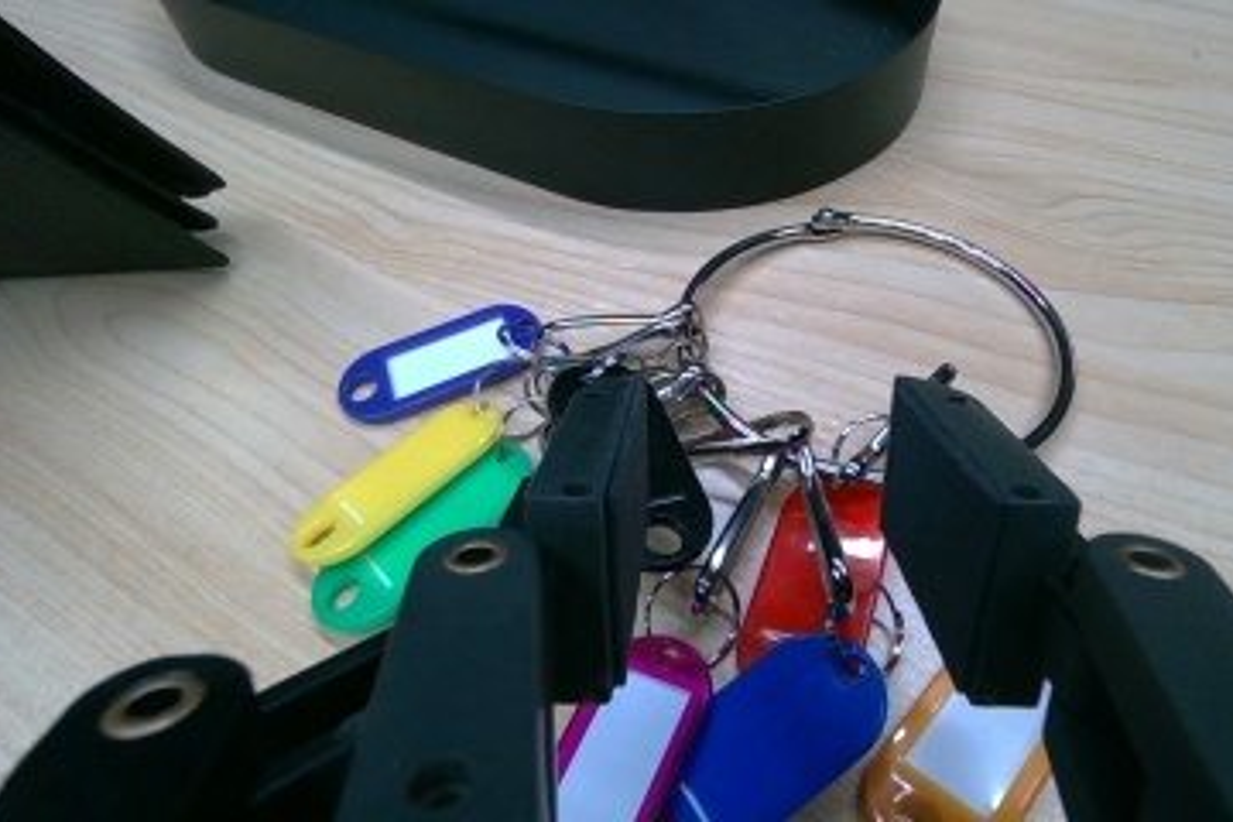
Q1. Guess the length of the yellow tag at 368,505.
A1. 4.5 centimeters.

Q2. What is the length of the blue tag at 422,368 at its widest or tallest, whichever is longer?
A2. 4.7 centimeters.

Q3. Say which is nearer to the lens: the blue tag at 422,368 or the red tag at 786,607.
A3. The red tag.

